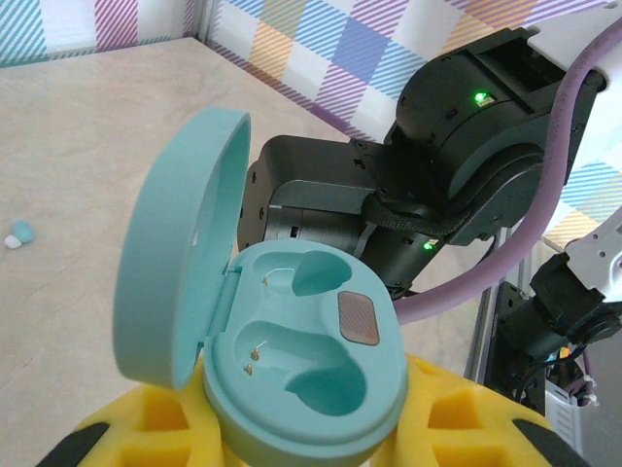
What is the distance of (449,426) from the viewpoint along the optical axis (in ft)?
0.228

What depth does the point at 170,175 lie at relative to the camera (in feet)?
0.188

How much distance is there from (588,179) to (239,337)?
0.767 m

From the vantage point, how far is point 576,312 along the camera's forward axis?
15.30 inches

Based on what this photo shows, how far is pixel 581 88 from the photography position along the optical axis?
155 mm

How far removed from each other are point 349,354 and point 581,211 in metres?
0.776

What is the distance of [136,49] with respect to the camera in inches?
26.40

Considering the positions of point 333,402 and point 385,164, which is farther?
point 385,164

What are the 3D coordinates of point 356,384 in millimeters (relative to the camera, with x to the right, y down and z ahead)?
(9, 28, 70)

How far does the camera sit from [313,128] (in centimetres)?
69.5

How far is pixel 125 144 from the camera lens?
492 millimetres

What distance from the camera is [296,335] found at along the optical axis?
0.248ft

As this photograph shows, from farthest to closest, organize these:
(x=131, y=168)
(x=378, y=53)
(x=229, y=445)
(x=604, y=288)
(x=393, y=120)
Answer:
(x=393, y=120)
(x=378, y=53)
(x=131, y=168)
(x=604, y=288)
(x=229, y=445)

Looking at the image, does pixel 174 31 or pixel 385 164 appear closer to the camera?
pixel 385 164

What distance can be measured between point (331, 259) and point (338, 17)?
2.399 ft

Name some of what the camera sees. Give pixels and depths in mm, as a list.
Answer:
- lid (180,243): 53 mm
- charging case (321,389): 75 mm

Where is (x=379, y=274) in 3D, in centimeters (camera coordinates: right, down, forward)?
(4.6, 2.5, 23.6)

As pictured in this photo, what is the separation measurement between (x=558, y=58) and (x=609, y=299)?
0.981ft
